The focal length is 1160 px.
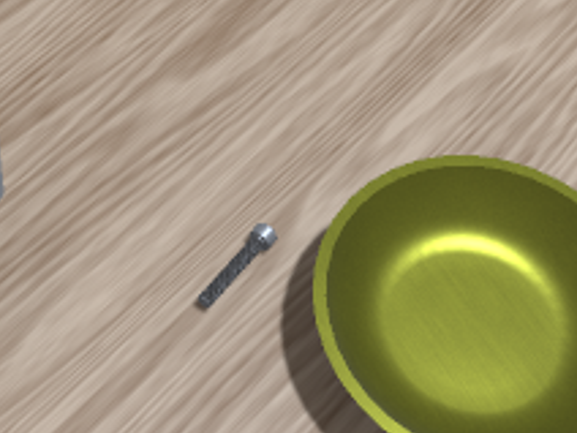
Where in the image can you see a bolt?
[249, 251]

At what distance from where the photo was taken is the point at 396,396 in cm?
26.7

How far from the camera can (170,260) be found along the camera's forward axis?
282mm

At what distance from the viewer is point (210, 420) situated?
26.3cm

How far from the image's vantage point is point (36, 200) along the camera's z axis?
0.933 feet

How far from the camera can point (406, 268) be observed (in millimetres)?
287

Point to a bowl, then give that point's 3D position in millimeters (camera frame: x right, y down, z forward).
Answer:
(488, 317), at (48, 24, 283)

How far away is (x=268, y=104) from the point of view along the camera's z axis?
31.0 centimetres
